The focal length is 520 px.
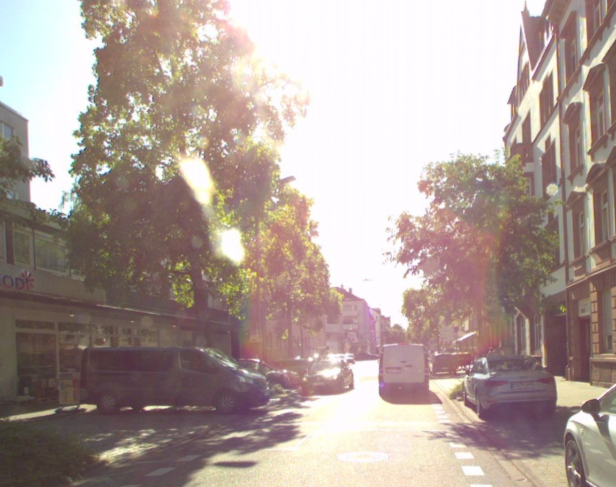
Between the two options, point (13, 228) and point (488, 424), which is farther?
point (488, 424)

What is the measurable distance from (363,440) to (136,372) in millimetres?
8526

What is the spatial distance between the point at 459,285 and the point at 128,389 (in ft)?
32.6

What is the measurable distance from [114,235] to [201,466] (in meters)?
11.1

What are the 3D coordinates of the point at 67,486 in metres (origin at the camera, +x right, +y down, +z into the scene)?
(-3.12, 3.14, 6.73)

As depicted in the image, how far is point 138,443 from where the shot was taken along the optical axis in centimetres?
986

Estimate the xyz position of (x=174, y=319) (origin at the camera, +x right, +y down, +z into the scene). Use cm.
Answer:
(-676, 398, 2768)

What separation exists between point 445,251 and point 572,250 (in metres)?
9.16

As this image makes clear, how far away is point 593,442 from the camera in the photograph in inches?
167

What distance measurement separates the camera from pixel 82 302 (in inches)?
807

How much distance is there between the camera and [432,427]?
9997 millimetres

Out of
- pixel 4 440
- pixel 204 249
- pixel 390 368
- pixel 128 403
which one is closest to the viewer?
pixel 4 440

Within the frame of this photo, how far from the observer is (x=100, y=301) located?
21.8m

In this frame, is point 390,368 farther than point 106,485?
Yes

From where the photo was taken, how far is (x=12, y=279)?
56.6 feet

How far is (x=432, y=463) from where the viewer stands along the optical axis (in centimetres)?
662

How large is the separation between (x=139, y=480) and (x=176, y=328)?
26.7 meters

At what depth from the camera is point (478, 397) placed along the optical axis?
37.7ft

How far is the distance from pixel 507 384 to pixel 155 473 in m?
7.45

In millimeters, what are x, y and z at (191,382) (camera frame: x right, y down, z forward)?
(-3240, 3897, 14717)

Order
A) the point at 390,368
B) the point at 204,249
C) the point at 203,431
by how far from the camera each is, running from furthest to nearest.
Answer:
the point at 204,249 → the point at 390,368 → the point at 203,431

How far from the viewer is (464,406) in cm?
1343

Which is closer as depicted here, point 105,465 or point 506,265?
point 105,465
